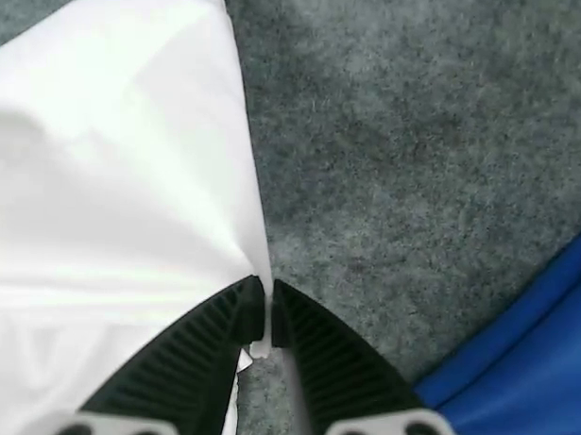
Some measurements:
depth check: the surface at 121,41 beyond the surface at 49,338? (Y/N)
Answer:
N
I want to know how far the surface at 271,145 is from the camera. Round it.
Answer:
0.17 metres
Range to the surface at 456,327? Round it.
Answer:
0.20 metres
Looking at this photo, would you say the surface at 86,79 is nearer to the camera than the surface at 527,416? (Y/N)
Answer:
Y
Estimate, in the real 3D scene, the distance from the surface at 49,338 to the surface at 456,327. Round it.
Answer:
0.17 metres
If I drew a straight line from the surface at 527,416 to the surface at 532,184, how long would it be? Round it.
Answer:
0.10 metres
